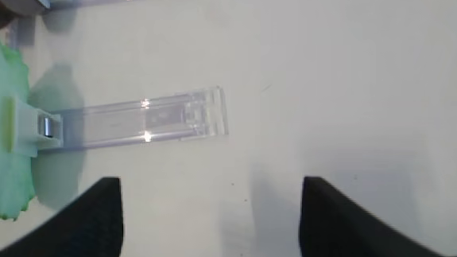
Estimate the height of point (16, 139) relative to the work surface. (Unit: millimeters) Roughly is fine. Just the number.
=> 47
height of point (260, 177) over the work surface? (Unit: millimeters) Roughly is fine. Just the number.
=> 0
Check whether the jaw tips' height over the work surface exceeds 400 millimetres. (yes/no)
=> No.
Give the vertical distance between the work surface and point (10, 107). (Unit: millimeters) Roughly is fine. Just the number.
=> 49
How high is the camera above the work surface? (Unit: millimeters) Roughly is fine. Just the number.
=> 289
